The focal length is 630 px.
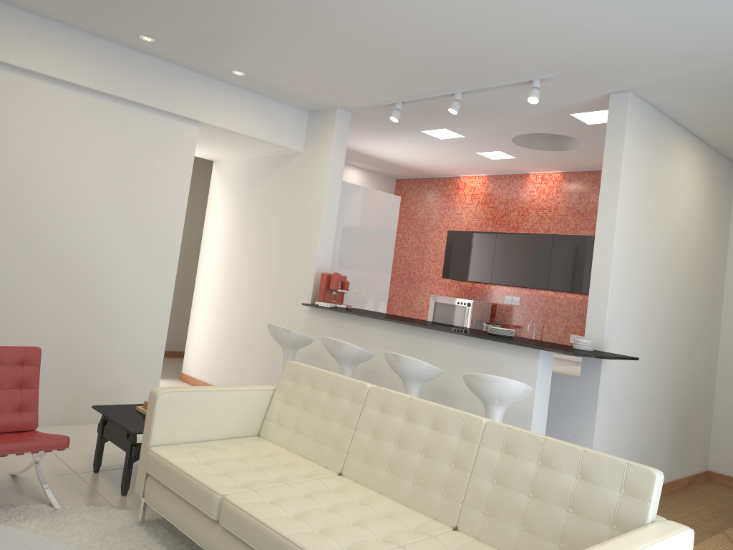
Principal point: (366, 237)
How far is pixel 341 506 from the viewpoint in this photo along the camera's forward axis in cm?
293

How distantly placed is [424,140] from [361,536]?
5254 mm

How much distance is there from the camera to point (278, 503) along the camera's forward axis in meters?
2.88

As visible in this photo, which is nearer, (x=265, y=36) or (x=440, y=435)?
(x=440, y=435)

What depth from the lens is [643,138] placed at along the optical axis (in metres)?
5.00

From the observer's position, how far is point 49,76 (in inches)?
197

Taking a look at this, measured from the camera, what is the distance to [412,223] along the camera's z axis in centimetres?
965

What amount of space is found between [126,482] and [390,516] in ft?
6.12

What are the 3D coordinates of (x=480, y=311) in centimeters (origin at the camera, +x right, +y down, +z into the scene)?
(147, 95, 817)

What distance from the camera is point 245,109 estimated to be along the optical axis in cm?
618

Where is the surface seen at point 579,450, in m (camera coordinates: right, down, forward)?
(0.87, 0.87, 2.59)

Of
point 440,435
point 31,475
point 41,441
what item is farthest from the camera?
point 31,475

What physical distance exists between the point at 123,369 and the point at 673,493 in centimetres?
499

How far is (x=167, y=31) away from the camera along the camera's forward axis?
487cm

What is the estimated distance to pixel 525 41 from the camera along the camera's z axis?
165 inches

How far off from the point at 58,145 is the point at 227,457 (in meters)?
3.06

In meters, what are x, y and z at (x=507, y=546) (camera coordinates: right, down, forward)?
(0.58, 1.28, 2.62)

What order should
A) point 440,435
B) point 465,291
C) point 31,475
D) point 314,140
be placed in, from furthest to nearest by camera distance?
point 465,291, point 314,140, point 31,475, point 440,435

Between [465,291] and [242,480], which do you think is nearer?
[242,480]

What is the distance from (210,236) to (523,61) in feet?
15.2

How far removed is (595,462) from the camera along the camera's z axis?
8.30 feet

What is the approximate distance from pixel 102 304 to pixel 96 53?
2.08 metres

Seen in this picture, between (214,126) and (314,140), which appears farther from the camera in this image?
(314,140)
